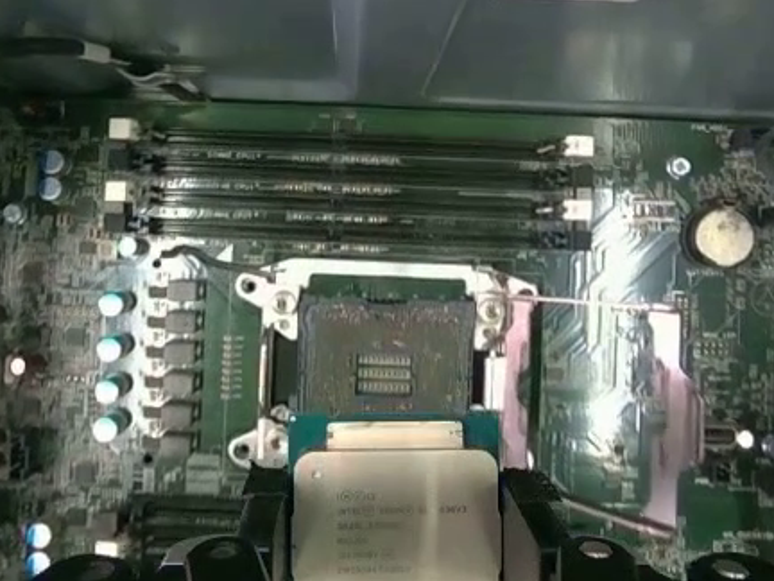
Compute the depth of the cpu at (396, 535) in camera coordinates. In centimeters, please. 14.7 cm
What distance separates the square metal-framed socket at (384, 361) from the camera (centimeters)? 24.0 cm
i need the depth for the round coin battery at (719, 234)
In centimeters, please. 23.9 cm
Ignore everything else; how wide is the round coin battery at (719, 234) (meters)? 0.023 m
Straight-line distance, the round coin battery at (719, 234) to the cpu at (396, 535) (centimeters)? 16.0 cm
